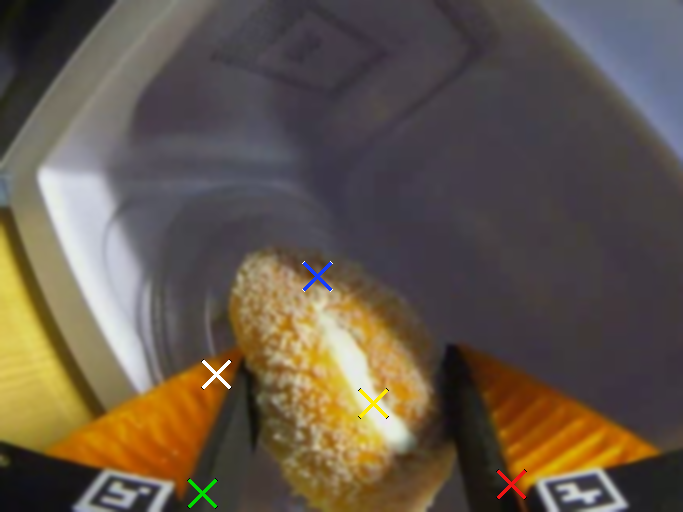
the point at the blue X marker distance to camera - 142 millimetres
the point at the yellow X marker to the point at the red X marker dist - 43 millimetres
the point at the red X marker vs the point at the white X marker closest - the point at the red X marker
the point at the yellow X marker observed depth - 119 millimetres
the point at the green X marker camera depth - 82 millimetres
